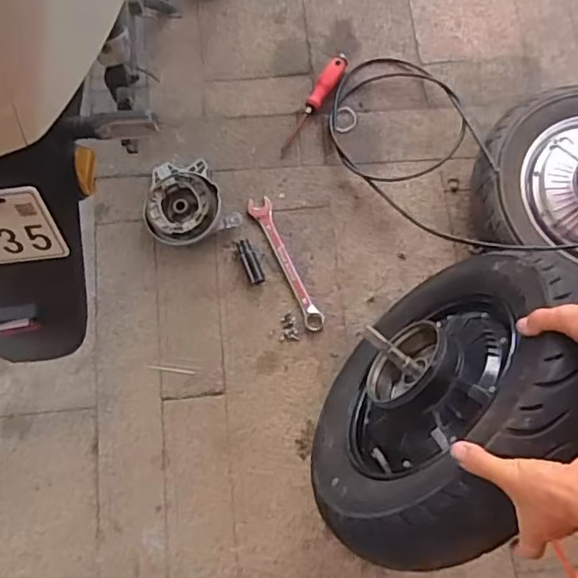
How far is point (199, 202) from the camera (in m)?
0.97
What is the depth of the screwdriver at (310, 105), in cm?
105.3
